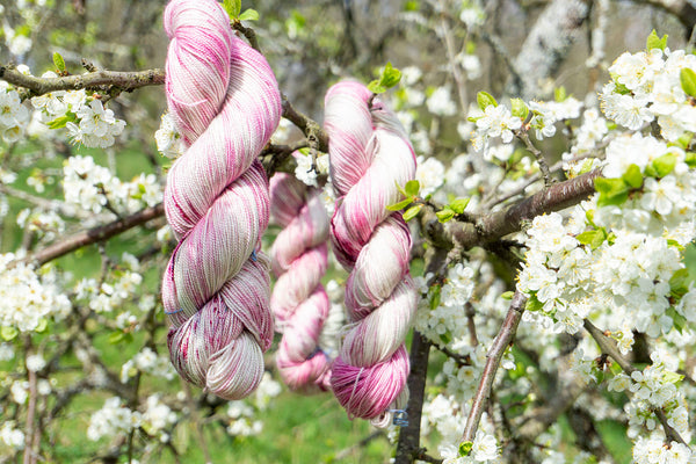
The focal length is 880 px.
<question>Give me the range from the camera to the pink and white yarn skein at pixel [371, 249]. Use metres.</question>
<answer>0.667</answer>
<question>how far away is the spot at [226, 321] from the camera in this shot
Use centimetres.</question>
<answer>60.8</answer>
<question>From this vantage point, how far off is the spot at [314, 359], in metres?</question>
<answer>0.763</answer>
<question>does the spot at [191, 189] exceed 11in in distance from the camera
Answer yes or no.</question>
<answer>yes</answer>
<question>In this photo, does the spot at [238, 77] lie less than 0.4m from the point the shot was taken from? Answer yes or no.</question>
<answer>no</answer>
